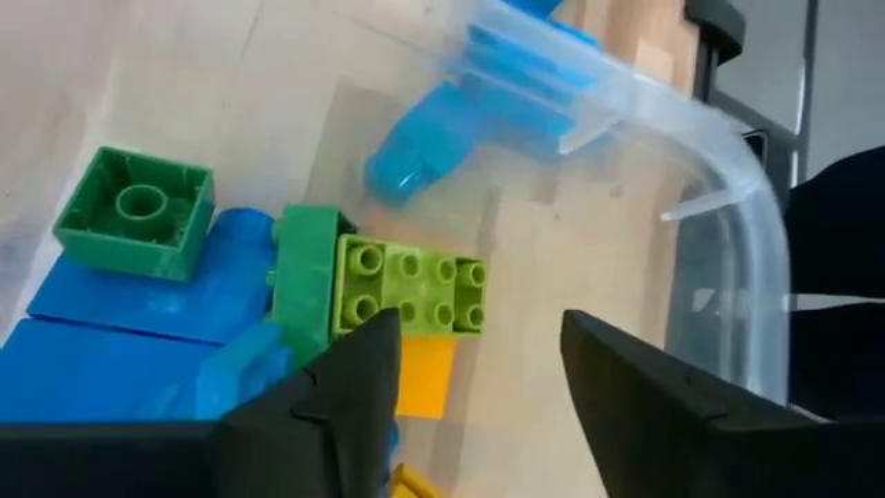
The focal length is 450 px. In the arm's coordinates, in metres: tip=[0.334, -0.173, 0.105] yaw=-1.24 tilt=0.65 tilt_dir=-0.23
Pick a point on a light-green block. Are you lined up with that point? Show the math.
Light-green block: pixel (408, 288)
Where the gripper would land if lowered straight down: (414, 334)
Gap right in the picture ≈ -0.004 m
Gap up in the picture ≈ 0.017 m
Picture right, in the arm's axes = (cos(yaw), sin(yaw)) = (cos(-1.24), sin(-1.24)) = (0.325, -0.946)
Picture up, in the arm's axes = (-sin(yaw), cos(yaw)) = (0.946, 0.325)
Move = gap right × picture right + gap up × picture up = -0.004 × (0.325, -0.946) + 0.017 × (0.946, 0.325) = (0.015, 0.009) m
Goal = tip + move = (0.334, -0.173) + (0.015, 0.009) = (0.349, -0.164) m
Distance to move = √(0.015² + 0.009²) = 0.017 m
Lined up (within 0.02 m)? 0.017 < 0.02, so yes
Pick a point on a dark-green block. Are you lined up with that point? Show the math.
Dark-green block: pixel (136, 209)
Where the gripper would land if lowered straight down: (414, 334)
Gap right in the picture ≈ -0.091 m
Gap up in the picture ≈ 0.038 m
Picture right, in the arm's axes = (cos(yaw), sin(yaw)) = (cos(-1.24), sin(-1.24)) = (0.325, -0.946)
Picture up, in the arm's axes = (-sin(yaw), cos(yaw)) = (0.946, 0.325)
Move = gap right × picture right + gap up × picture up = -0.091 × (0.325, -0.946) + 0.038 × (0.946, 0.325) = (0.006, 0.098) m
Goal = tip + move = (0.334, -0.173) + (0.006, 0.098) = (0.340, -0.075) m
Distance to move = √(0.006² + 0.098²) = 0.098 m
Lined up (within 0.02 m)? 0.098 ≥ 0.02, so no
